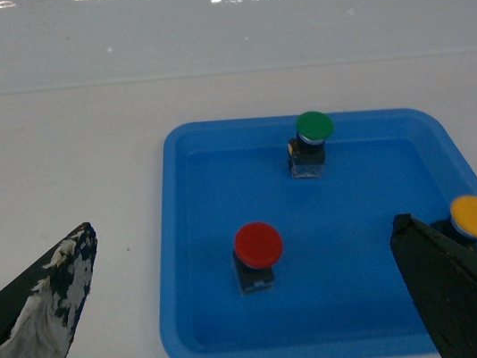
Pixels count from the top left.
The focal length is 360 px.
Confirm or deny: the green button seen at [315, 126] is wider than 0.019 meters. Yes
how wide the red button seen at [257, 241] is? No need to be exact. Around 0.04 meters
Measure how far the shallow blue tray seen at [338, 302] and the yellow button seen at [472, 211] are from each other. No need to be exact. Around 0.13 meters
